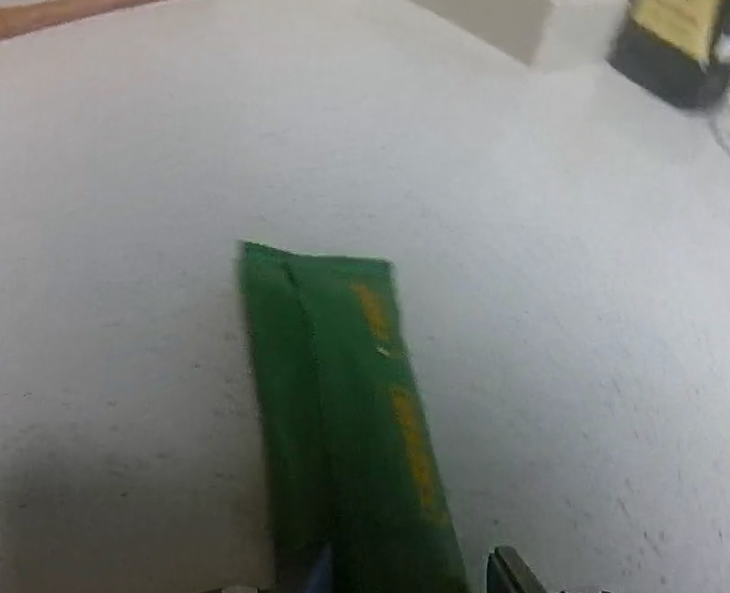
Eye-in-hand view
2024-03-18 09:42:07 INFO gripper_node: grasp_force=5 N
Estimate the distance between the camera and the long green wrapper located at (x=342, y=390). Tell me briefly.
Approximately 20.9 cm.
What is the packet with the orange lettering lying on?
A pale, flat surface
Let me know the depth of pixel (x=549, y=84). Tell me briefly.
Estimated at 42.8 cm.
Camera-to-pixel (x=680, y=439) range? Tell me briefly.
Roughly 22.0 cm.
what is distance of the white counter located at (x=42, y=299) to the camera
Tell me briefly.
It's roughly 22.6 cm from the lens.
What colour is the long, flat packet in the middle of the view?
Green
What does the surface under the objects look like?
It is a plain whitish surface with small dark specks on it.
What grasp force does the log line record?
The log line records a grasp force of 5 N.
